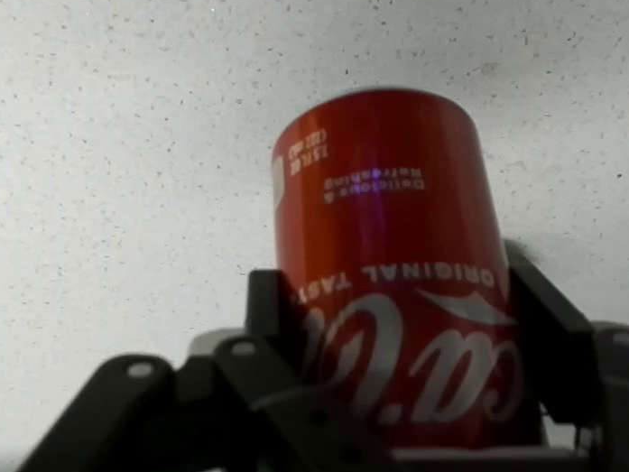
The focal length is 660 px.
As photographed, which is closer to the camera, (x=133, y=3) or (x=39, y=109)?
(x=133, y=3)

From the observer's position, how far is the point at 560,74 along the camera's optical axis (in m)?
0.38

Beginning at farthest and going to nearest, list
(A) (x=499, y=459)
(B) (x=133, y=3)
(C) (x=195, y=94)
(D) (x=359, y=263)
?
(C) (x=195, y=94)
(B) (x=133, y=3)
(D) (x=359, y=263)
(A) (x=499, y=459)

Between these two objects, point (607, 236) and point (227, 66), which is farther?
point (607, 236)

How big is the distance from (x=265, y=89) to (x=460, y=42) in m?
0.11

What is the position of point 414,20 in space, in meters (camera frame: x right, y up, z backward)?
(0.052, 0.114, -0.355)

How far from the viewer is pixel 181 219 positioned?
1.458 ft

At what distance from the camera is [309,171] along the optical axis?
16.4cm

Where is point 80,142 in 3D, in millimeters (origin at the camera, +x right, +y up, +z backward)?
(-143, 57, -396)

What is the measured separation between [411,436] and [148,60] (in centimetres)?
29.1

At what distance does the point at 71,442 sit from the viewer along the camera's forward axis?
3.78 inches

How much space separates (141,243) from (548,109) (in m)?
0.28

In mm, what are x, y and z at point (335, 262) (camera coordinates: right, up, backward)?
(4, -6, -148)

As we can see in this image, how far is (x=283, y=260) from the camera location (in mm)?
161

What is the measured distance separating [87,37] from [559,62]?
0.26 meters

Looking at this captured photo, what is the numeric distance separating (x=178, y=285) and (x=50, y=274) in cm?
9.3

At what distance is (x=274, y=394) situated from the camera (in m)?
0.10

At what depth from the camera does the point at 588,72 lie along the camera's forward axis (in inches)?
15.08

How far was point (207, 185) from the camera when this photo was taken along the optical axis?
16.76 inches

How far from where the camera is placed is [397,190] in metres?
0.15

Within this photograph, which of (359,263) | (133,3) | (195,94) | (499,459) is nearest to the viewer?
(499,459)

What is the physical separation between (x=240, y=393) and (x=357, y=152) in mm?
72

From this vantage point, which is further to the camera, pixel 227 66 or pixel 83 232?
pixel 83 232
